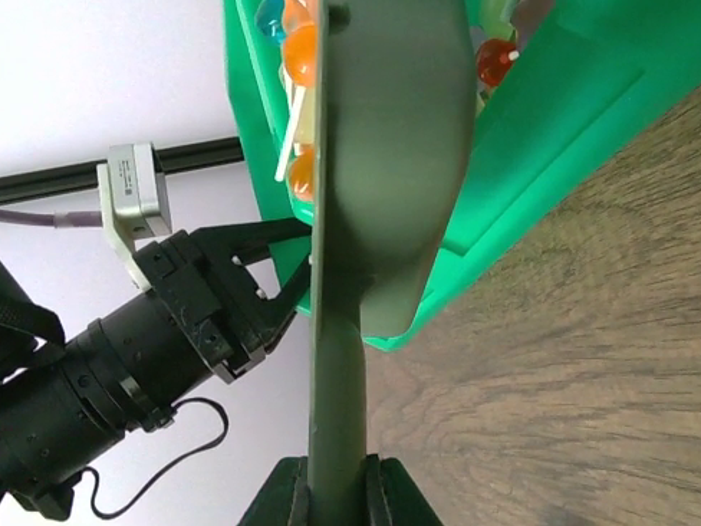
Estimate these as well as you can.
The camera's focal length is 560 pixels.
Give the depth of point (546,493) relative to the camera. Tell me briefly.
9.3 in.
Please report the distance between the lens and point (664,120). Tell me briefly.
Roughly 5.6 in.
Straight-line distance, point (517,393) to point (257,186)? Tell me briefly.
Best guess: 7.0 in.
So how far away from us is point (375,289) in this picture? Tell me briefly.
Roughly 4.3 in from the viewpoint.
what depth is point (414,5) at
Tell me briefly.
Roughly 3.4 in.
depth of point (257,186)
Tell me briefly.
Looks like 12.6 in.
